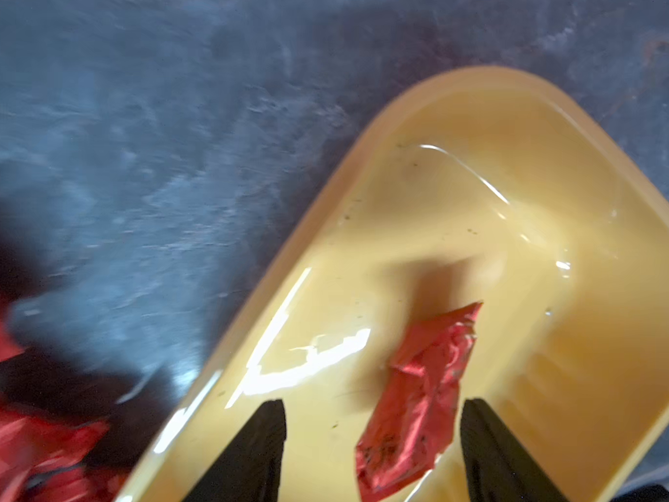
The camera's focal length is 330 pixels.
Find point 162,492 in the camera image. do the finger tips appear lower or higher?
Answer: In the camera image, the finger tips appear higher than point 162,492.
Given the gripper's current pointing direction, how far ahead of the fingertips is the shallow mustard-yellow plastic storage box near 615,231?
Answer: About 2.5 in along the axis.
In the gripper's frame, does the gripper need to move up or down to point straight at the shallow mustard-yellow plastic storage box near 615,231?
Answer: The gripper should go up.
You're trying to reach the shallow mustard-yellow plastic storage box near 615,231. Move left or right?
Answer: Right, judging by the image.
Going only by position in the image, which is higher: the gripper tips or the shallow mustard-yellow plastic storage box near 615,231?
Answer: In the image, the shallow mustard-yellow plastic storage box near 615,231 appears higher than the gripper tips.
